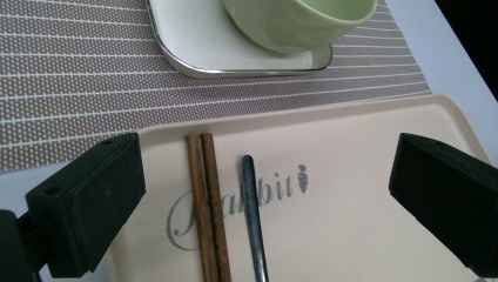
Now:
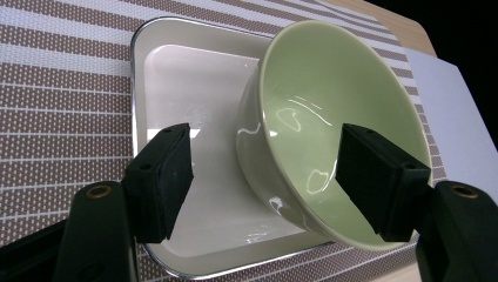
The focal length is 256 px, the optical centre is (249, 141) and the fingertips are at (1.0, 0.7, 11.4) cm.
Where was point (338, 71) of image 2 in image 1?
out of view
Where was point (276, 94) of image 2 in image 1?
out of view
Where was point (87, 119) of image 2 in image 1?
out of view
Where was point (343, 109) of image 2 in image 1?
out of view
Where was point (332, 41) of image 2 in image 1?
out of view
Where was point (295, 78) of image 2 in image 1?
out of view
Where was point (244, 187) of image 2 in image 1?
[234, 35]
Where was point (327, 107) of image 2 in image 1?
out of view
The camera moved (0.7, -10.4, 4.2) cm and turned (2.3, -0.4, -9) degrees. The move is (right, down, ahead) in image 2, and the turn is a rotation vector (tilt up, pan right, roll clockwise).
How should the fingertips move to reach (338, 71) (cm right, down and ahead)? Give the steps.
Match in image 1: out of view, so can't triangulate
Estimated depth ≈ 17.0 cm
Right of the camera = (x - centre x) · depth / focal length = (338 - 249) · 17.0 / 256 = 5.9 cm
Down from the camera = (y - centre y) · depth / focal length = (71 - 141) · 17.0 / 256 = -4.6 cm
Offset = (right, down, depth) - fingertips = (5.9, -4.6, 17.0) - (1.0, 0.7, 11.4) = (4.9, -5.3, 5.6) cm
Between the fingers? no
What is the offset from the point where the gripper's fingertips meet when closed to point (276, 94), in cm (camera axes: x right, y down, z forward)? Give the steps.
Match in image 1: out of view, so can't triangulate
Estimated depth ≈ 18.0 cm
Right of the camera = (x - centre x) · depth / focal length = (276 - 249) · 18.0 / 256 = 1.9 cm
Down from the camera = (y - centre y) · depth / focal length = (94 - 141) · 18.0 / 256 = -3.3 cm
Offset = (right, down, depth) - fingertips = (1.9, -3.3, 18.0) - (1.0, 0.7, 11.4) = (0.9, -4.0, 6.6) cm
Between the fingers? no
